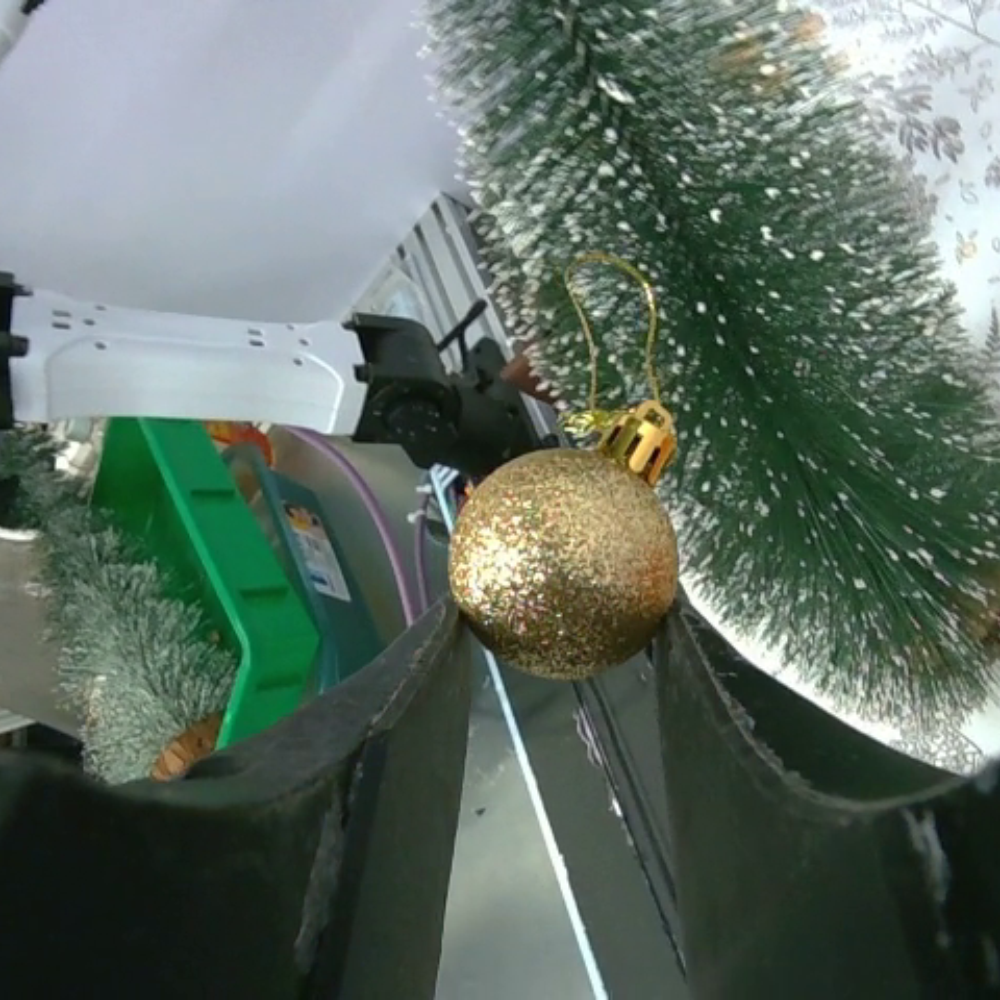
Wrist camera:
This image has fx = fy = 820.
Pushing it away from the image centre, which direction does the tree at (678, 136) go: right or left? right
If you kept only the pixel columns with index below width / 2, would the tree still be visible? no
